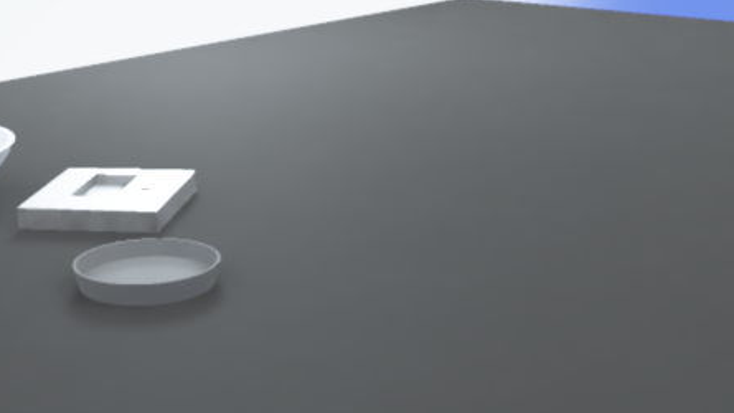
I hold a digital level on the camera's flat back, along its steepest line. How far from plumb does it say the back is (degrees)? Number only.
16
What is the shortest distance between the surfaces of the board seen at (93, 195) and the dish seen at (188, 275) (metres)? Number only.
0.046
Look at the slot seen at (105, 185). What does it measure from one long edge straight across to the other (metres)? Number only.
0.026
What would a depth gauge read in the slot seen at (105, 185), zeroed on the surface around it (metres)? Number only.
0.006
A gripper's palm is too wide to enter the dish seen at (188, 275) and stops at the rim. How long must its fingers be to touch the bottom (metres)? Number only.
0.008
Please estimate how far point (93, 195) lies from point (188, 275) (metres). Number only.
0.149
